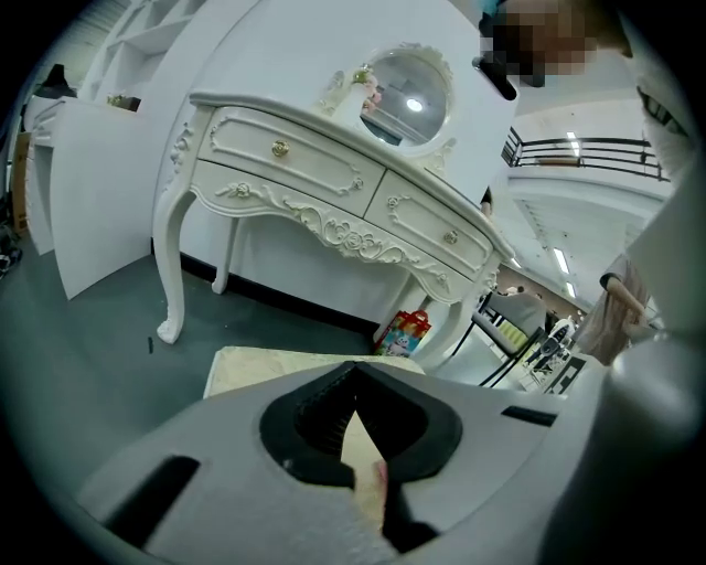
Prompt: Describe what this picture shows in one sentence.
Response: A wide-angle view from a gripper shows an ornate white dressing table with two drawers and a mirror in a large indoor space, with people and a chair off to the right.

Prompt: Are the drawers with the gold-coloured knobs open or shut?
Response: Shut

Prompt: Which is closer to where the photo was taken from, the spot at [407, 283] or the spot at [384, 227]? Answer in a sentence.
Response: The spot at [384, 227] is in front.

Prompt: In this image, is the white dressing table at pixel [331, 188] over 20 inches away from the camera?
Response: nope

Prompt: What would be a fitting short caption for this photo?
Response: Ornate white vanity seen from a gripper

